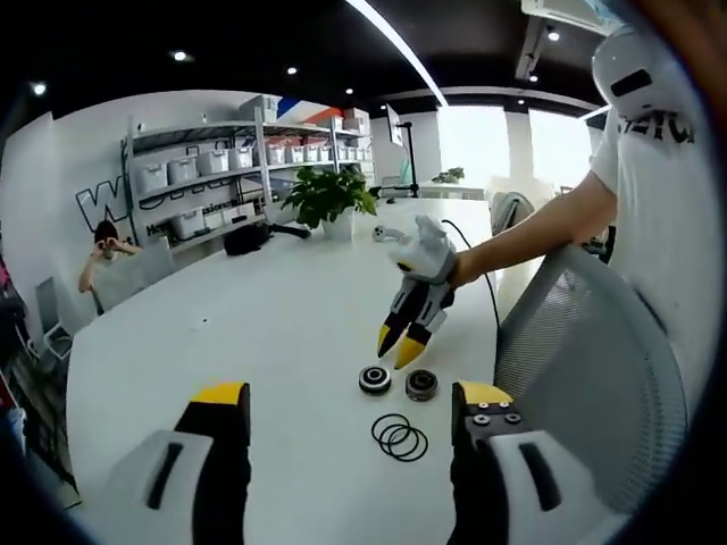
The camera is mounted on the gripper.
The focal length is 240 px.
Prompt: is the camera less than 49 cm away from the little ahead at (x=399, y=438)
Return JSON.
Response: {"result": true}

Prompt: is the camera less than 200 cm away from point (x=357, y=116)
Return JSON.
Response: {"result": false}

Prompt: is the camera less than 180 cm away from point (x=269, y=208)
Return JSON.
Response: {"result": true}

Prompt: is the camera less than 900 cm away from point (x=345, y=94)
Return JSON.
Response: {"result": true}

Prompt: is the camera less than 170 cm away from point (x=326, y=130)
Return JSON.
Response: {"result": false}

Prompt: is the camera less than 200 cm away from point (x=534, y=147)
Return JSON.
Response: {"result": false}

